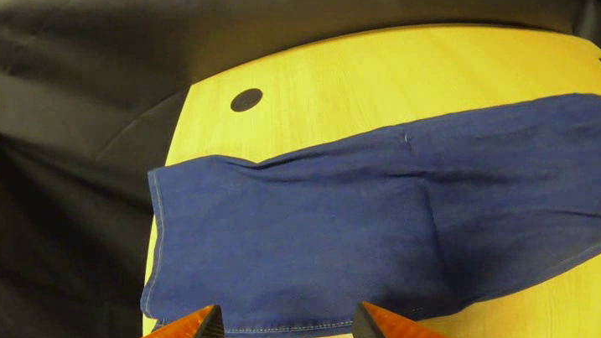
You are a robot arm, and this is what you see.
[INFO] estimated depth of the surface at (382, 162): 22.0 cm.
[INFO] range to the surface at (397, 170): 21.4 cm.
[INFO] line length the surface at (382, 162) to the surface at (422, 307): 13.5 cm.
